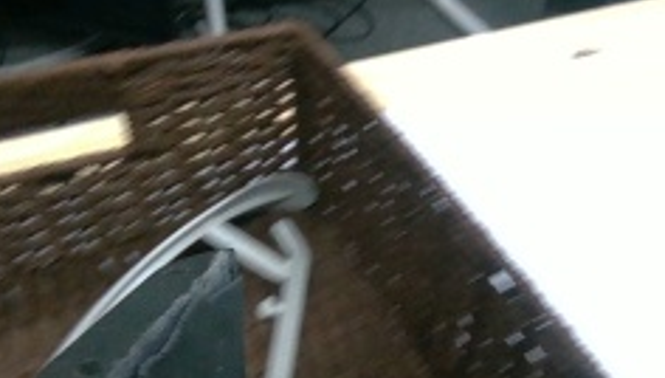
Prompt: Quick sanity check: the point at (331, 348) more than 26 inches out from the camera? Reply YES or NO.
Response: NO

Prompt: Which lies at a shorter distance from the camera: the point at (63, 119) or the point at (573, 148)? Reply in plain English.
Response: Pretty sure it's the point at (63, 119).

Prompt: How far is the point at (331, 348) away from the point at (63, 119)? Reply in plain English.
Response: Estimated: 6.6 inches.

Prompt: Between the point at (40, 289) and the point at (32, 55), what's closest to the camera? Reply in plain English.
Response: The point at (40, 289) is in front.

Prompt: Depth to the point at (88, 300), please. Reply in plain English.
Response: 13.5 inches from the camera.

